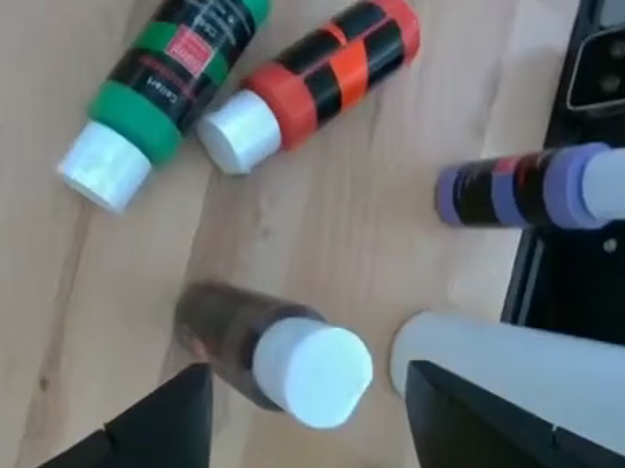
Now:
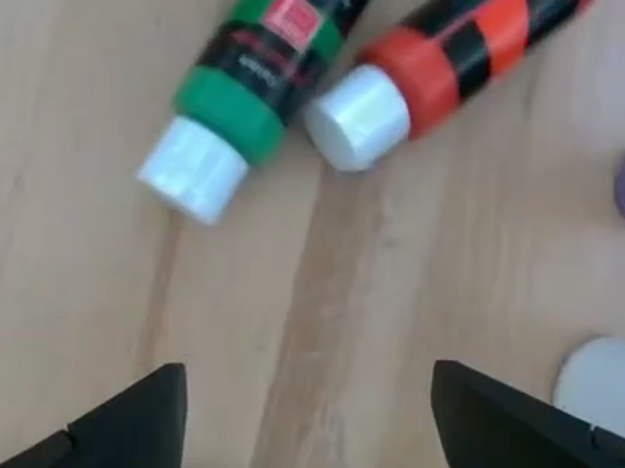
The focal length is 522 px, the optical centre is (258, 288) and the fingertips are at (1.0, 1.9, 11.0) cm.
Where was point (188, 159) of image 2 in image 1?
[101, 157]
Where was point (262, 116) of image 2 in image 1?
[164, 126]
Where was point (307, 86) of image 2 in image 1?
[201, 104]
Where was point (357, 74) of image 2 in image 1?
[240, 97]
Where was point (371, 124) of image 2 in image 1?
[251, 137]
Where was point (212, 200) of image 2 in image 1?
[122, 192]
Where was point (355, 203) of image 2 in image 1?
[238, 200]
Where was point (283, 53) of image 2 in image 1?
[182, 77]
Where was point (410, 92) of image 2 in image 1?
[281, 114]
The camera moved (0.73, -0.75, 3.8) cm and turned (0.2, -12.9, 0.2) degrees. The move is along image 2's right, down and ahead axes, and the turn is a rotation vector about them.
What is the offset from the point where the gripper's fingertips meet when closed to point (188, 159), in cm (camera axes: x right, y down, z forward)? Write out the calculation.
Match in image 1: (101, 157)
Lens distortion: small
With the camera's turn undone = (101, 157) rotated by (-0.2, 12.9, -0.2) degrees = (223, 165)
Shift in x = 223 - 188 = 35 px
Pixels from centre = 223 - 258 = -35 px
Depth = (focal length * move right - pixels from centre * move ahead) / shift = (522 * 0.73 - (-35) * 3.8) / 35 = (381.06 - (-133)) / 35 = 514.06 / 35 = 14.7 cm
Right of the camera = (x - centre x) * depth / focal length = (188 - 258) * 14.7 / 522 = -2.0 cm
Down from the camera = (y - centre y) * depth / focal length = (159 - 288) * 14.7 / 522 = -3.6 cm
Offset = (right, down, depth) - fingertips = (-2.0, -3.6, 14.7) - (1.0, 1.9, 11.0) = (-3.0, -5.5, 3.7) cm
Between the fingers? no
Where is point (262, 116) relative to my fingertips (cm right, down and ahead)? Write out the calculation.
Match in image 1: (164, 126)
Lens distortion: small
With the camera's turn undone = (164, 126) rotated by (-0.2, 12.9, -0.2) degrees = (282, 131)
Shift in x = 282 - 262 = 20 px
Pixels from centre = 282 - 258 = 24 px
Depth = (focal length * move right - pixels from centre * move ahead) / shift = (522 * 0.73 - 24 * 3.8) / 20 = (381.06 - 91.2) / 20 = 289.86 / 20 = 14.5 cm
Right of the camera = (x - centre x) * depth / focal length = (262 - 258) * 14.5 / 522 = 0.1 cm
Down from the camera = (y - centre y) * depth / focal length = (116 - 288) * 14.5 / 522 = -4.8 cm
Offset = (right, down, depth) - fingertips = (0.1, -4.8, 14.5) - (1.0, 1.9, 11.0) = (-0.9, -6.7, 3.5) cm
Between the fingers? no
